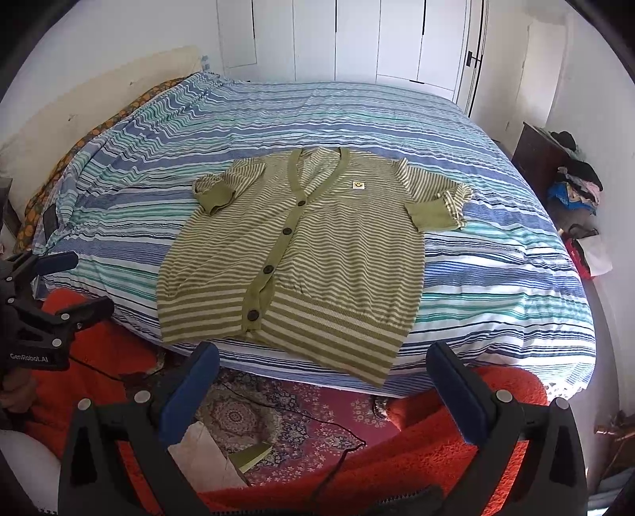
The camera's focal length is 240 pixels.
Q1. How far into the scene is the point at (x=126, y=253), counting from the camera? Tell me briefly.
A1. Roughly 36.5cm from the viewpoint.

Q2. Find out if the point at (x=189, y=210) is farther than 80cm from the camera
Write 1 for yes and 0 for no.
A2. 0

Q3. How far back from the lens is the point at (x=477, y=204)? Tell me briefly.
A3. Depth: 48.7cm.

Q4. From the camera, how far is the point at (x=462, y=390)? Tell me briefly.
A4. Looks like 8.1cm.

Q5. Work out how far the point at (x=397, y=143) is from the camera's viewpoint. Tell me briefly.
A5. Close to 67.2cm.

